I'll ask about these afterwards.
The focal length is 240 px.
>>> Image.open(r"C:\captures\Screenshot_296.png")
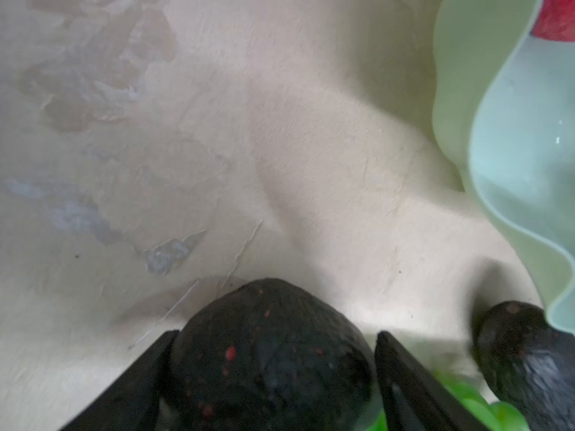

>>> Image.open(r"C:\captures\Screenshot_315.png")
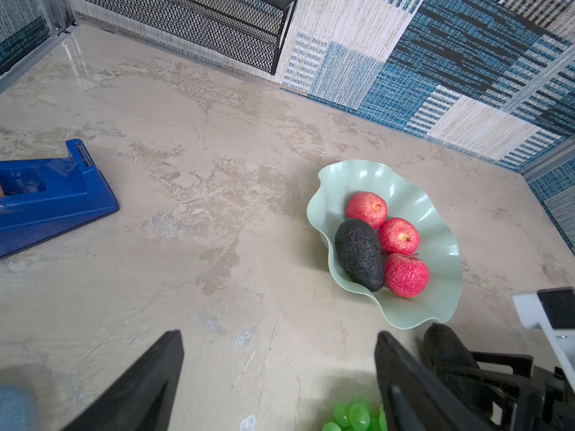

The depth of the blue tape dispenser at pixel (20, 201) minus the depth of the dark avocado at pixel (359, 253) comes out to -4.4 inches.
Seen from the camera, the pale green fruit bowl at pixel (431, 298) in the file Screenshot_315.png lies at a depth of 12.6 inches.
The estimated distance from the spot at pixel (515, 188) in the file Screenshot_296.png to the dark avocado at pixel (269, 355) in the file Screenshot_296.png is 7.4 inches.
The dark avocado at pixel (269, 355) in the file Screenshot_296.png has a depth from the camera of 2.9 inches.
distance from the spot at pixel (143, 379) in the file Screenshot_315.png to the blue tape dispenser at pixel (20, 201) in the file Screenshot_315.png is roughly 9.0 inches
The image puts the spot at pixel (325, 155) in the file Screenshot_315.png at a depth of 18.2 inches.
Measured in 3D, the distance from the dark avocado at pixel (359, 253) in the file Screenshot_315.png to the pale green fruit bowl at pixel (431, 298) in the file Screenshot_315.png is 4.3 inches.
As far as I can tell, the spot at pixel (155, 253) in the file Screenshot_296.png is 4.1 inches from the camera.
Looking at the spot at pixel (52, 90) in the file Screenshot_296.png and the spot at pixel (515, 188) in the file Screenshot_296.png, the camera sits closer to the spot at pixel (52, 90) in the file Screenshot_296.png.
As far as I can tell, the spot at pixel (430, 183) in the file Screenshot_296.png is 5.7 inches from the camera.
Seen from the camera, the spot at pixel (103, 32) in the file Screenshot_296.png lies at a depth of 3.4 inches.
